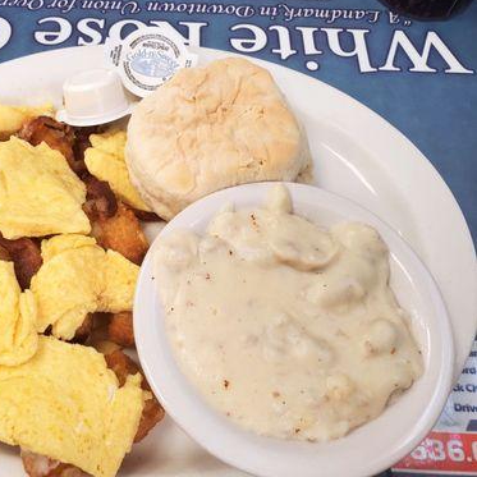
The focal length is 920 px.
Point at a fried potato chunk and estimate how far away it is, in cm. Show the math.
Position in the image: (150, 404)
Endpoints: (115, 351), (152, 427)
Size in pixels = √((152 − 115)² + (427 − 351)²) = 85 px
Real size ≈ 3.8 cm
Depth = focal length × real size / size in pixels = 920 × 3.8 / 85 = 41.1 cm
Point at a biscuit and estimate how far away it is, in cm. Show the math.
Position in the image: (212, 136)
Endpoints: (125, 161), (290, 111)
Size in pixels = √((290 − 125)² + (161 − 111)²) = 172 px
Real size ≈ 8.2 cm
Depth = focal length × real size / size in pixels = 920 × 8.2 / 172 = 43.9 cm
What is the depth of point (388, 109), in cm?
54.8
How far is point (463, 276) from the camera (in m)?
0.435
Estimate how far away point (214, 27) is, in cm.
58.7
